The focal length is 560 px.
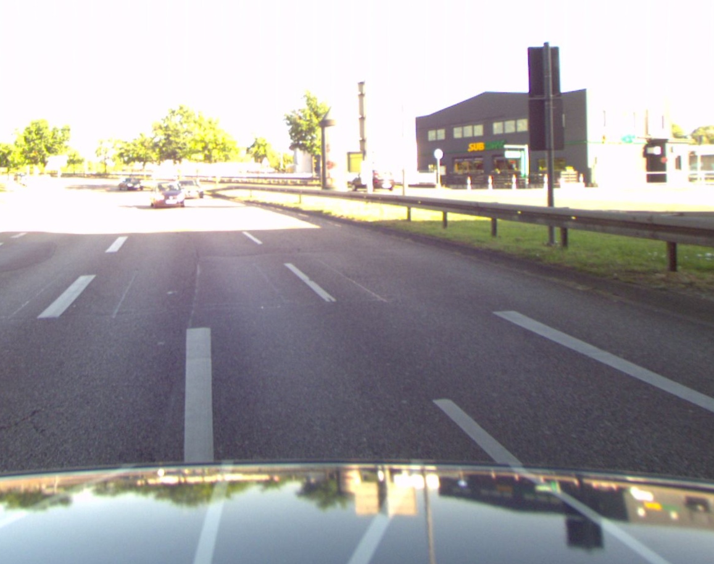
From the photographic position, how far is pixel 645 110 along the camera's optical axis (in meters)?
48.5

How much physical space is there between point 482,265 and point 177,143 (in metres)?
51.7

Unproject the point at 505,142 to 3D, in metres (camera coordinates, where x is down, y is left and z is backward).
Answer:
(-12.06, -12.01, -50.55)

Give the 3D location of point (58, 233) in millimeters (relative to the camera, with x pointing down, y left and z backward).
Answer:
(-1407, 9634, -16606)

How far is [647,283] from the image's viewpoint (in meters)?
7.88

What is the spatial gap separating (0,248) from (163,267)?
6472mm

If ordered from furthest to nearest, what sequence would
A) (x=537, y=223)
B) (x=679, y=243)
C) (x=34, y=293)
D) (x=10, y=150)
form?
(x=10, y=150), (x=537, y=223), (x=34, y=293), (x=679, y=243)

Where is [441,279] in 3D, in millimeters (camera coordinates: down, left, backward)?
(-96, -1157, -9163)

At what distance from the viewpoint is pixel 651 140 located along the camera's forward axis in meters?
49.3

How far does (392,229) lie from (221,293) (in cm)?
734

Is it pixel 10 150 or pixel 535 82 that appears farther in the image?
pixel 10 150

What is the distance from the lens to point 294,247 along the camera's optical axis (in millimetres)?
12640

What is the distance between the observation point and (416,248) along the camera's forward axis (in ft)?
41.0

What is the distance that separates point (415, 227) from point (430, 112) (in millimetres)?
44433

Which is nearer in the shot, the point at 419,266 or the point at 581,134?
the point at 419,266

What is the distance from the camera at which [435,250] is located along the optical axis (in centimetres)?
1180

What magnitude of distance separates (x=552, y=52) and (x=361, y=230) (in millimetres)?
6964

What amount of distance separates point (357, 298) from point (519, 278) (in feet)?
8.94

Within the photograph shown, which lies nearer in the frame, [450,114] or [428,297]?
[428,297]

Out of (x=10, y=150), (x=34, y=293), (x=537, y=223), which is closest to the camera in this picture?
(x=34, y=293)

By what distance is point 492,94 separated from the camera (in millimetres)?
50966

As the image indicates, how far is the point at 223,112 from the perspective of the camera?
161ft

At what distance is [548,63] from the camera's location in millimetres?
10066
